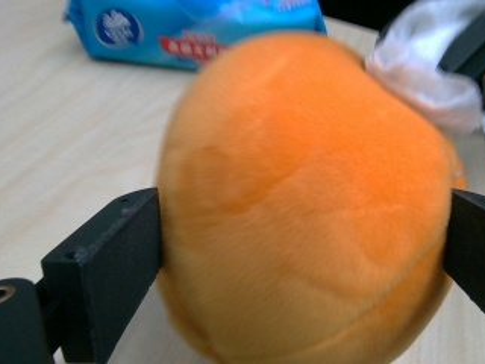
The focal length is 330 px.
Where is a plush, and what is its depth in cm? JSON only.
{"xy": [309, 173], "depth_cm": 8.0}
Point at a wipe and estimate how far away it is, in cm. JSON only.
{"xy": [167, 34], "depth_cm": 25.3}
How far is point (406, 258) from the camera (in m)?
0.081
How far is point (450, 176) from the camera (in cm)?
9.2
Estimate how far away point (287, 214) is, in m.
0.078
